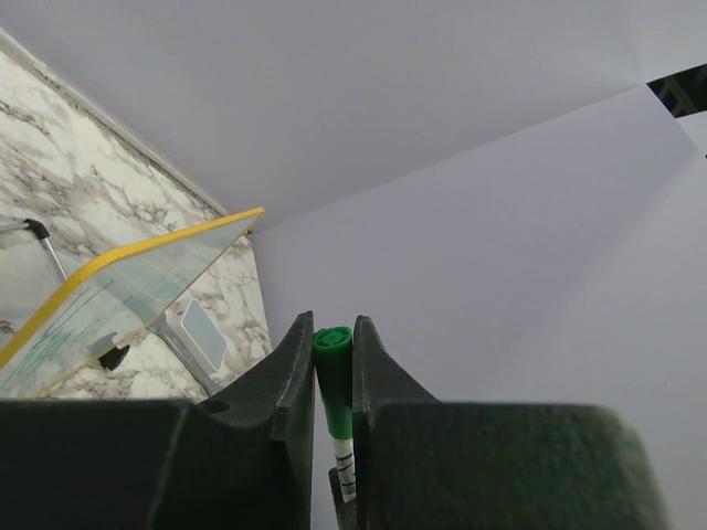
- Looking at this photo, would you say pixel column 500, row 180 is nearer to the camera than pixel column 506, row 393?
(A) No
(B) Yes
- (A)
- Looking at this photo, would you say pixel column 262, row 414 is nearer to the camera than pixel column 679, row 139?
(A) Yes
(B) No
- (A)
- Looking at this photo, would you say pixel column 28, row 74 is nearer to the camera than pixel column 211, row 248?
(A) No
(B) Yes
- (A)
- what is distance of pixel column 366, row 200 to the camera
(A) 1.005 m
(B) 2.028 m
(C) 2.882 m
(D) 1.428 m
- (A)
